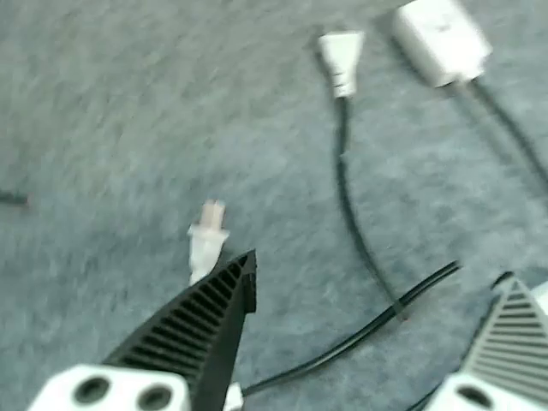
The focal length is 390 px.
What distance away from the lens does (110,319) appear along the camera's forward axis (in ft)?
0.692

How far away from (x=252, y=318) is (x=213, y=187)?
0.250 feet

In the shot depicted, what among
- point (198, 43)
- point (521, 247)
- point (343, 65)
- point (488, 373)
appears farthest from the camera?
point (198, 43)

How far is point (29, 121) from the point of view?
0.245 m

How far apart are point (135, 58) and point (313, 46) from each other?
114mm

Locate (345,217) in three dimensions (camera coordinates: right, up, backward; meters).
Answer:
(0.040, -0.007, -0.213)

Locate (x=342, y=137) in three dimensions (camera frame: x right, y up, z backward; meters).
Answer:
(0.040, 0.039, -0.220)

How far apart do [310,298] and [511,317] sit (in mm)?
122

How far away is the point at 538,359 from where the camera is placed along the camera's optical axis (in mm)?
79

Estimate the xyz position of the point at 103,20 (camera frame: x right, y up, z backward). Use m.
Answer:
(-0.113, 0.123, -0.258)

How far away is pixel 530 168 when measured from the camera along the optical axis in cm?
21.0

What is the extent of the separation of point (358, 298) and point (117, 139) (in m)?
0.168

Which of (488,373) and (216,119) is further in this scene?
(216,119)

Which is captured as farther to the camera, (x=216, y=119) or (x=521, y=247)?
(x=216, y=119)

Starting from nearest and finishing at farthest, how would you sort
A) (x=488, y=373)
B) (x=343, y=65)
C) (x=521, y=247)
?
(x=488, y=373)
(x=521, y=247)
(x=343, y=65)

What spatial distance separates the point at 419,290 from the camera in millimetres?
192

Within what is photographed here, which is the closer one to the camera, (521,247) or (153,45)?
(521,247)

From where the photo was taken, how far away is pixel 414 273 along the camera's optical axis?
203 millimetres

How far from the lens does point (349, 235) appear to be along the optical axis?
210 millimetres

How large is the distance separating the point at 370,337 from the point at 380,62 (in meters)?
0.158

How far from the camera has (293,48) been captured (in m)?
0.241

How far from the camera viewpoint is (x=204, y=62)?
0.244 m

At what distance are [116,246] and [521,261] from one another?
218 millimetres
